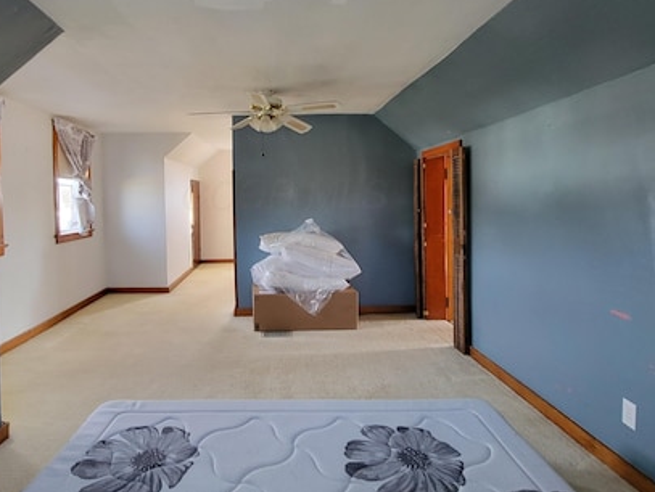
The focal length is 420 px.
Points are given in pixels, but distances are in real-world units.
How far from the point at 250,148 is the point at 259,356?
7.78ft

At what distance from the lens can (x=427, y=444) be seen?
71.3 inches

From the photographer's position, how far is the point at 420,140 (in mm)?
4690

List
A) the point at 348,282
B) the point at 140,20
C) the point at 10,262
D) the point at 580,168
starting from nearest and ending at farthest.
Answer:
the point at 140,20, the point at 580,168, the point at 10,262, the point at 348,282

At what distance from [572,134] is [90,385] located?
11.9 ft

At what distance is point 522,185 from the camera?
3.06 meters

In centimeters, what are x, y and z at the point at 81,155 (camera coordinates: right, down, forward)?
(-309, -115, 489)

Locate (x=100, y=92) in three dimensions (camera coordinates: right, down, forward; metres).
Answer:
(-2.04, -1.38, 3.45)

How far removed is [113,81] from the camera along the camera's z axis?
3.12m

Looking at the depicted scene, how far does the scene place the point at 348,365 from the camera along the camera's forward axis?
363 centimetres

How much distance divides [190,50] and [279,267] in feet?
7.95

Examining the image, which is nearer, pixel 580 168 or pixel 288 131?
pixel 580 168

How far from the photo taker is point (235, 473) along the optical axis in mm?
1583

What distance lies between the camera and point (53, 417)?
2667 millimetres

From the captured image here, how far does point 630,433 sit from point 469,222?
193 cm

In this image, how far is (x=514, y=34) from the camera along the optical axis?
224 centimetres

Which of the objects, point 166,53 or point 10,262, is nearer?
point 166,53

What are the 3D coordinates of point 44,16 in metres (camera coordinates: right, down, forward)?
(-1.45, -1.17, 1.89)

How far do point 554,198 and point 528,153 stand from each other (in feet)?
1.33

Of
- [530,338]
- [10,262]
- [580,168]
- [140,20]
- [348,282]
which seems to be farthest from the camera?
[348,282]

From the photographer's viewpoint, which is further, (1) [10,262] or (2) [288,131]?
(2) [288,131]

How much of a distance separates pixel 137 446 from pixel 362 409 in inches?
38.6

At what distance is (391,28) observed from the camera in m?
2.33
